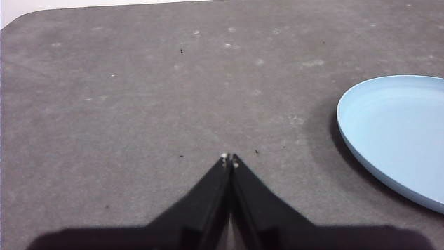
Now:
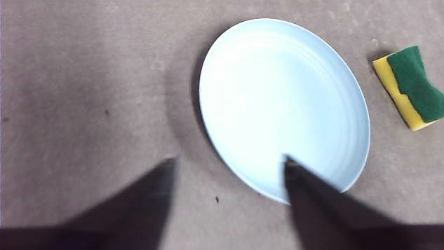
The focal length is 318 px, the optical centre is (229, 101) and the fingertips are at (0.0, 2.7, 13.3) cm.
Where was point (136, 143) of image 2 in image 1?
[285, 173]
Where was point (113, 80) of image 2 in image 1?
[260, 132]
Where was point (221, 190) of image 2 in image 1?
[390, 218]
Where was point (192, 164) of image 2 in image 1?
[347, 193]
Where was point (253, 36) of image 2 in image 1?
[385, 93]
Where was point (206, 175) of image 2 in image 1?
[367, 204]
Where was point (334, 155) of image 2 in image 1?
out of view
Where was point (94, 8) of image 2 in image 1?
[243, 94]
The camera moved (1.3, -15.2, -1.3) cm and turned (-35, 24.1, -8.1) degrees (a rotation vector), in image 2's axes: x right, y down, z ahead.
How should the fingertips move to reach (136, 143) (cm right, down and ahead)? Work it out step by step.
In image 1: (285, 173)
Lens distortion: small
With the camera's turn undone = (285, 173) rotated by (35, -24.1, 8.1) degrees = (148, -35)
Parallax in y = -35 - 143 = -178 px
Pixels from centre = -35 - 101 = -136 px
Depth = (focal length · move down - pixels from centre · move ahead) / parallax = (318 · (-15.2) - (-136) · (-1.3)) / (-178) = (-4833.6 - 176.8) / (-178) = -5010.4 / (-178) = 28.1 cm
Right of the camera = (x - centre x) · depth / focal length = (136 - 229) · 28.1 / 318 = -8.2 cm
Down from the camera = (y - centre y) · depth / focal length = (143 - 101) · 28.1 / 318 = 3.7 cm
From the fingertips = (right, down, depth) - fingertips = (-8.2, 3.7, 28.1) - (0.0, 2.7, 13.3) = (-8.2, 1.0, 14.8) cm
Between the fingers? no
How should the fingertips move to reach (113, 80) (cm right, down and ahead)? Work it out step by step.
In image 1: (260, 132)
Lens distortion: small
With the camera's turn undone = (260, 132) rotated by (35, -24.1, 8.1) degrees = (123, -92)
Parallax in y = -92 - 80 = -172 px
Pixels from centre = -92 - 101 = -193 px
Depth = (focal length · move down - pixels from centre · move ahead) / parallax = (318 · (-15.2) - (-193) · (-1.3)) / (-172) = (-4833.6 - 250.9) / (-172) = -5084.5 / (-172) = 29.6 cm
Right of the camera = (x - centre x) · depth / focal length = (113 - 229) · 29.6 / 318 = -10.8 cm
Down from the camera = (y - centre y) · depth / focal length = (80 - 101) · 29.6 / 318 = -2.0 cm
From the fingertips = (right, down, depth) - fingertips = (-10.8, -2.0, 29.6) - (0.0, 2.7, 13.3) = (-10.8, -4.7, 16.3) cm
Between the fingers? no
